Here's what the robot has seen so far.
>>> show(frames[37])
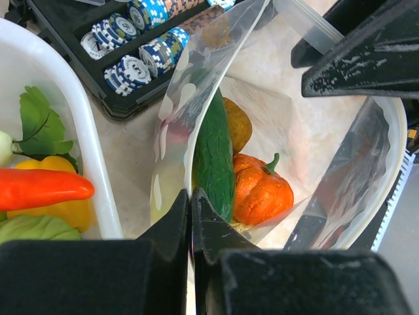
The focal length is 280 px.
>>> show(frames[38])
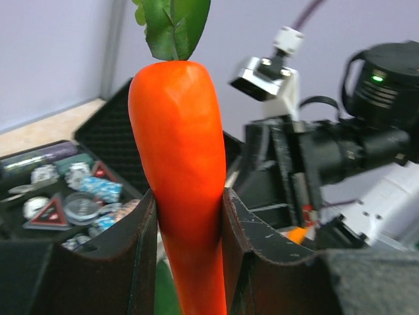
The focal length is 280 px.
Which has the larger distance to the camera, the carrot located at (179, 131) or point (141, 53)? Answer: Point (141, 53).
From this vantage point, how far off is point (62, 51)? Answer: About 28.0 inches.
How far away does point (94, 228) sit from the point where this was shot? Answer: About 17.2 inches.
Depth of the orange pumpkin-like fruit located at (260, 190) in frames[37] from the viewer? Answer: About 10.2 inches.
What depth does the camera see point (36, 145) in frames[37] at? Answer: About 10.7 inches.
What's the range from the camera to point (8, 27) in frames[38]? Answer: About 21.6 inches.
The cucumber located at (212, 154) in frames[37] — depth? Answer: About 9.9 inches.
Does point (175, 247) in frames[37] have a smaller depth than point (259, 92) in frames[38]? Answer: Yes.
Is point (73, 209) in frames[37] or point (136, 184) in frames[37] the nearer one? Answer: Point (73, 209) in frames[37].
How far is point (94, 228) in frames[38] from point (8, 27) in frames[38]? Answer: About 17.9 inches.
